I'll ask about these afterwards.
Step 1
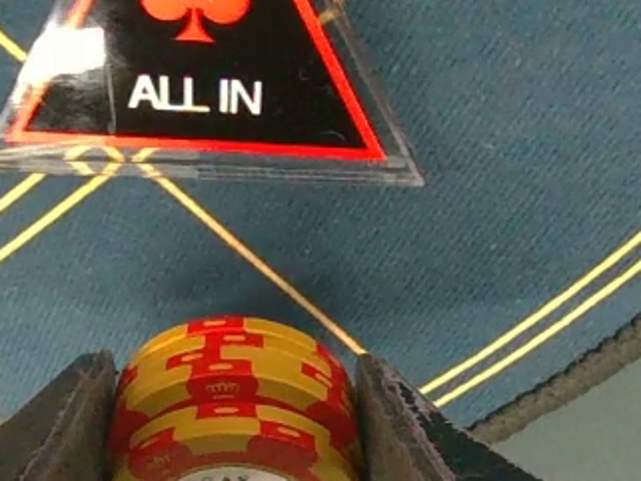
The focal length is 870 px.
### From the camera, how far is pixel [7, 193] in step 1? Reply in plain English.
5.8 inches from the camera.

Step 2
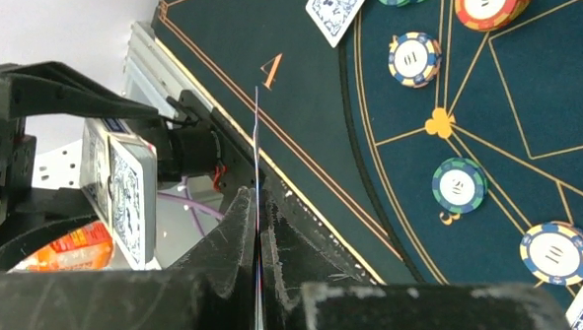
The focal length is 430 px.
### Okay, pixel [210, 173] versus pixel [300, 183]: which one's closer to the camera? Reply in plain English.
Pixel [300, 183] is nearer the lens.

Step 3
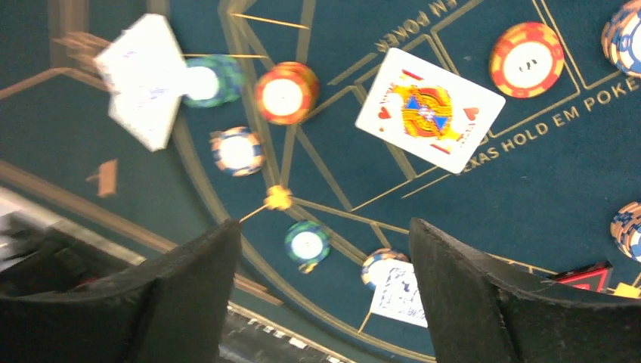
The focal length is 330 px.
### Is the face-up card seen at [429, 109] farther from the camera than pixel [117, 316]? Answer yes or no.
Yes

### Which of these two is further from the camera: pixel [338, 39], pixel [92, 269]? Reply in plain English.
Pixel [92, 269] is more distant.

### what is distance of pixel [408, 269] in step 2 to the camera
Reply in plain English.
Maybe 15.2 inches.

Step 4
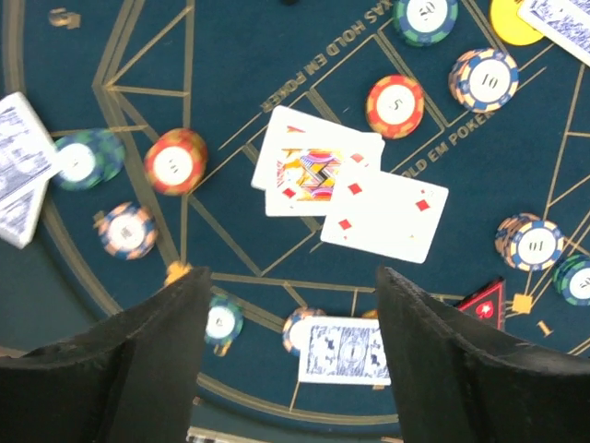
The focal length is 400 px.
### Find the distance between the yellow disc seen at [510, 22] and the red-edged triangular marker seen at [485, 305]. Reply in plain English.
Looks like 8.5 inches.

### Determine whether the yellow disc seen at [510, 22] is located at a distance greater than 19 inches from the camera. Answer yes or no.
No

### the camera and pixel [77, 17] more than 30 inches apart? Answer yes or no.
No

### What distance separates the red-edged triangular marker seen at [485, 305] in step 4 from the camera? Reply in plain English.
Somewhere near 13.0 inches.

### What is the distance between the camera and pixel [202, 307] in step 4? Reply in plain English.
Its depth is about 5.2 inches.

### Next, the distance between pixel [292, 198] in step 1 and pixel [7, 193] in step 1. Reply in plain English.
Somewhere around 1.9 inches.

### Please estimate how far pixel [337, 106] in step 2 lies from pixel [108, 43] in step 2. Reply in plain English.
Approximately 18.6 inches.

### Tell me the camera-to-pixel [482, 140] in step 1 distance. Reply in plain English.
It's 5.6 inches away.

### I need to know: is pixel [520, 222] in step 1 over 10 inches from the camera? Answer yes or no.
No

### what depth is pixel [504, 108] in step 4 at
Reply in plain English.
11.8 inches, roughly.

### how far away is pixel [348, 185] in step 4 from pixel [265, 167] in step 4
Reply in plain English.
I get 2.6 inches.

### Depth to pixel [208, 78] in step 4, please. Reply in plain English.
That's 11.7 inches.

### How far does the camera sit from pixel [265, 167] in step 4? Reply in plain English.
The camera is 12.3 inches from pixel [265, 167] in step 4.

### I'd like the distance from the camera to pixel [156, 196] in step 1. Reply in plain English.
About 5.8 inches.

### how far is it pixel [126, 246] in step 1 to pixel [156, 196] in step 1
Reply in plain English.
Best guess: 0.5 inches.

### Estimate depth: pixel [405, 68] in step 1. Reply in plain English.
Somewhere near 5.3 inches.

